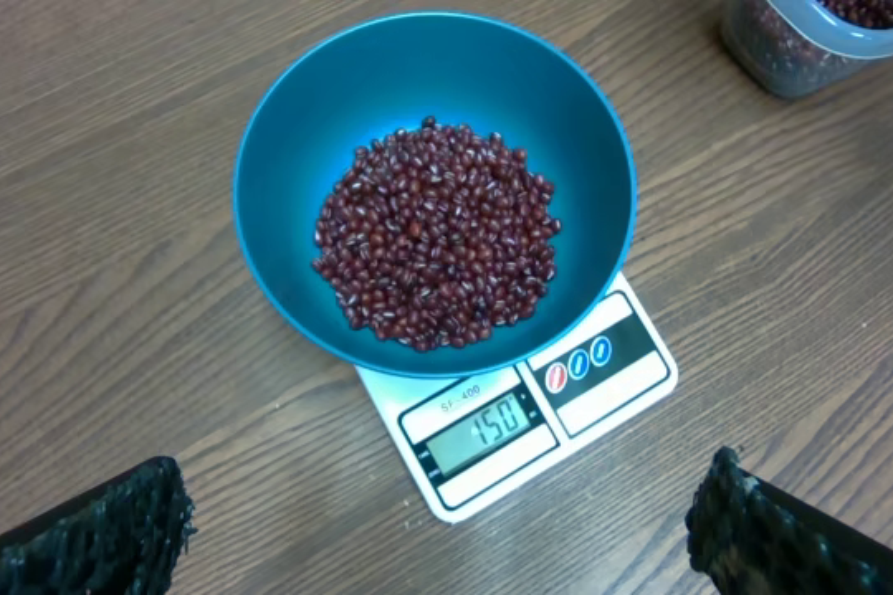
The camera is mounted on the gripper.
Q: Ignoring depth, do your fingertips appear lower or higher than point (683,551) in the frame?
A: The fingertips are higher in the frame.
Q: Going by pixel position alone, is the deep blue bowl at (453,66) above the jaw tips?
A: Yes.
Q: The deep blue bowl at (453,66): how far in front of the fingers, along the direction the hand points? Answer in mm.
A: 224 millimetres from the fingertips.
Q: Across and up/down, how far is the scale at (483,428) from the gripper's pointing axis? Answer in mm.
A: You'd move 18 millimetres right and 111 millimetres down.
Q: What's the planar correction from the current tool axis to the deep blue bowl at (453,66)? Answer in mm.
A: Shift 3 millimetres right and 59 millimetres up.
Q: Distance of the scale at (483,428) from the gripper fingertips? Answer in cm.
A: Looks like 18.8 centimetres.
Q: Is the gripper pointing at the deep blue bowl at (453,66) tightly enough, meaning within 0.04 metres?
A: No
